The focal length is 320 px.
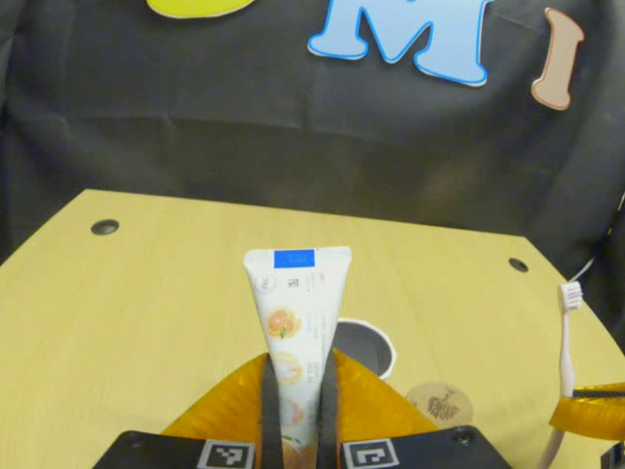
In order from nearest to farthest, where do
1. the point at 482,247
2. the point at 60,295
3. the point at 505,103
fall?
1. the point at 60,295
2. the point at 505,103
3. the point at 482,247

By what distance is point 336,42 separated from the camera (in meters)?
0.492

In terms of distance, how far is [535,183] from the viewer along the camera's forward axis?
0.640 meters

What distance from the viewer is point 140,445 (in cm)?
5.2

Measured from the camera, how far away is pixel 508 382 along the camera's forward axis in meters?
0.321

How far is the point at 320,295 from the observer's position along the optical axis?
0.349ft

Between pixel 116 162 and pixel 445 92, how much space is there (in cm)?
78.4

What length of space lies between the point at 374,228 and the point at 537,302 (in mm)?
399

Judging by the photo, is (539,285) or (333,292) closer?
(333,292)

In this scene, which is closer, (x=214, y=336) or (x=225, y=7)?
(x=214, y=336)

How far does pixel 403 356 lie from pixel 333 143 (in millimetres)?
474

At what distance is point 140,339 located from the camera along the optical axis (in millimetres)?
300

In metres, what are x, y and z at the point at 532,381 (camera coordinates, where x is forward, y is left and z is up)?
(0.320, -0.327, -0.245)

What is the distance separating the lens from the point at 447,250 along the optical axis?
2.038 feet

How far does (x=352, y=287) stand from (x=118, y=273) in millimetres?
351

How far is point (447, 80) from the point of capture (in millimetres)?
523

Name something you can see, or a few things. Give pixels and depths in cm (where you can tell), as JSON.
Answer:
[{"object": "bench", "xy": [115, 328], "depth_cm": 30.1}, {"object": "paste", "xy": [296, 309], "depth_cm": 10.6}, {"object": "brush", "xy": [565, 348]}, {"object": "coaster", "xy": [441, 403], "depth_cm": 29.0}, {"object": "cup", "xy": [363, 342], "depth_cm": 27.8}]

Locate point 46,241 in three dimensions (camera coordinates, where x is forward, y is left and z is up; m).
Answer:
(0.404, 0.473, -0.017)
